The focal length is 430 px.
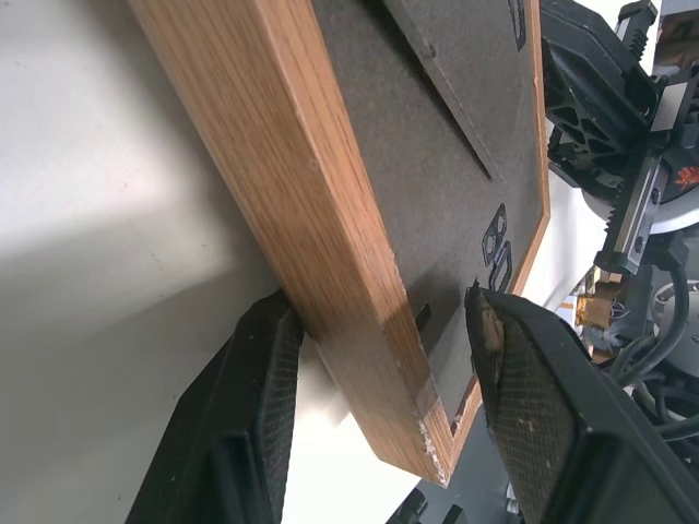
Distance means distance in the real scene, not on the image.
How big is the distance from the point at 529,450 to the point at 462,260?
0.056 m

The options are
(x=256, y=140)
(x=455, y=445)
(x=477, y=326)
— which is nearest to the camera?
(x=256, y=140)

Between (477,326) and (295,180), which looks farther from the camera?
(477,326)

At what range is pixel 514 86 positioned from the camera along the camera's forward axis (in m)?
0.127

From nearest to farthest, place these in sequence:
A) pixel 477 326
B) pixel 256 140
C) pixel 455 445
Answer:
pixel 256 140 < pixel 477 326 < pixel 455 445

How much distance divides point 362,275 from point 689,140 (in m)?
0.151

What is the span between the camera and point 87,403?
7.3cm

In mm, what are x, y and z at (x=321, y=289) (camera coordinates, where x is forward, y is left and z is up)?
(78, 4, -4)

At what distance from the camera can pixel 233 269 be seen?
0.284ft

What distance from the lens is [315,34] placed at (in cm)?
5.6

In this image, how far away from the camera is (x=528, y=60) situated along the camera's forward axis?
0.130 m

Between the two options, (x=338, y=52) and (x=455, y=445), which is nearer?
(x=338, y=52)

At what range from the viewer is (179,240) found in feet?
0.262

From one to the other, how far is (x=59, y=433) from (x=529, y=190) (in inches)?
6.14

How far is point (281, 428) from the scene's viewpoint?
0.078 m

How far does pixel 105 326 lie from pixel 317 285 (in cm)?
3.7

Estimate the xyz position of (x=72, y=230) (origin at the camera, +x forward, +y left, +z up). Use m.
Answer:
(0.068, 0.043, 0.005)

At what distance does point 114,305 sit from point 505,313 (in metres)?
0.070

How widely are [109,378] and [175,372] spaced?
11mm

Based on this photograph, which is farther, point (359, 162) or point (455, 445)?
point (455, 445)

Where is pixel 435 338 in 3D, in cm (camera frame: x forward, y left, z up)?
(10.7, -2.2, -1.8)

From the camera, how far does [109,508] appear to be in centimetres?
7.8

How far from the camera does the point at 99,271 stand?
0.235ft
